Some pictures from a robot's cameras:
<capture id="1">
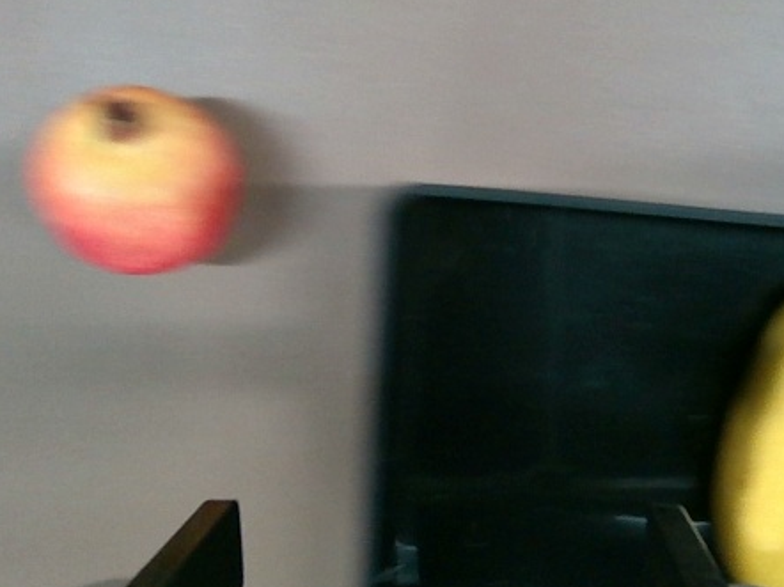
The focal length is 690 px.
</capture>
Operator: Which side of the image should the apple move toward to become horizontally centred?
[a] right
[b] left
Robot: a
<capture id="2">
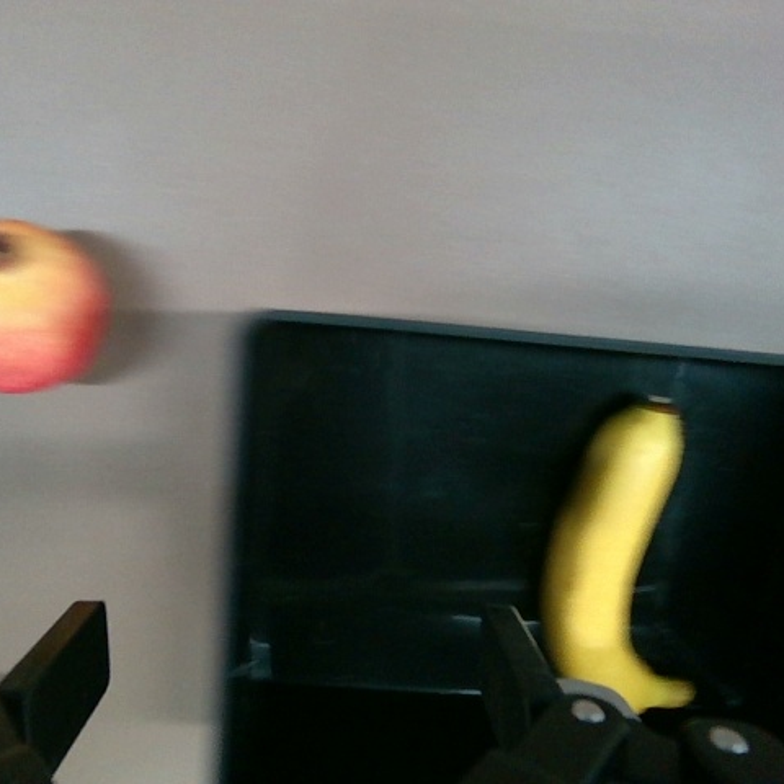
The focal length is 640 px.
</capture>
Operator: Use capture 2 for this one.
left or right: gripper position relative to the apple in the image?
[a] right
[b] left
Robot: a
